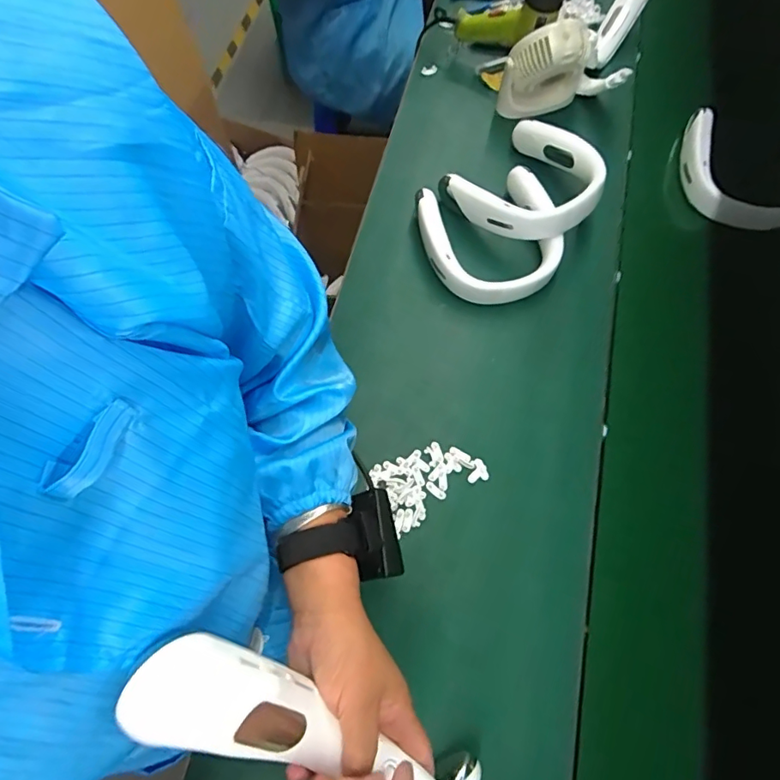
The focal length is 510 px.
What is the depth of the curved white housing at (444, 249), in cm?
75.9
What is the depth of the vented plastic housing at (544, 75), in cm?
82.4
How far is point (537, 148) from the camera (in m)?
0.743
